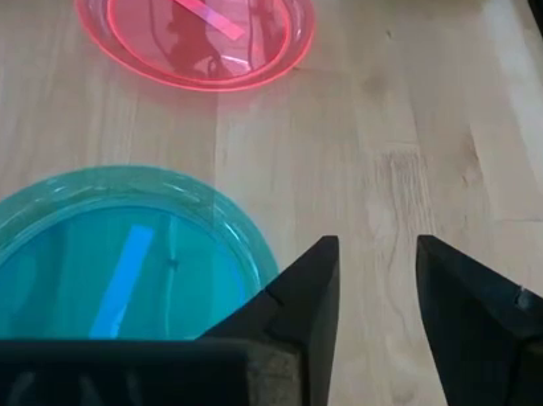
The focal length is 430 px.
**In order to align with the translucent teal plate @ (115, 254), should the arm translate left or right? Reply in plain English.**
To reach the translucent teal plate, the hand has to go left.

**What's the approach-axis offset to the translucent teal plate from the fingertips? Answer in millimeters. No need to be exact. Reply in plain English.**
The translucent teal plate lies ahead of the gripper tips, along the gripper axis, by 94 mm.

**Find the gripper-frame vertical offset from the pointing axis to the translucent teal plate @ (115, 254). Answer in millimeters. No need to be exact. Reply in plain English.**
The TCP, moving up or down in the gripper frame to center on the translucent teal plate @ (115, 254), needs to go 56 mm down.

